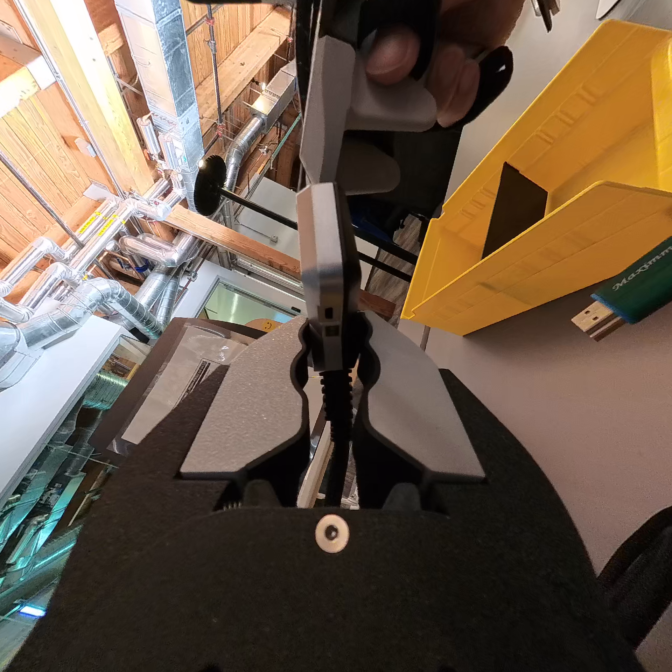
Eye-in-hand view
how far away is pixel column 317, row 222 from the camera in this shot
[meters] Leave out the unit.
0.086

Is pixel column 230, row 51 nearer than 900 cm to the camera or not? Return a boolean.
true

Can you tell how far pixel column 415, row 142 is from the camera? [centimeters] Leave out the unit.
138.3

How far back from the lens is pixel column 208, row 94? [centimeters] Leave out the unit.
362.4

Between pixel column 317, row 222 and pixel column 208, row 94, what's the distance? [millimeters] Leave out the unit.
4958

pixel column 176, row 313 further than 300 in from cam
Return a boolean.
false

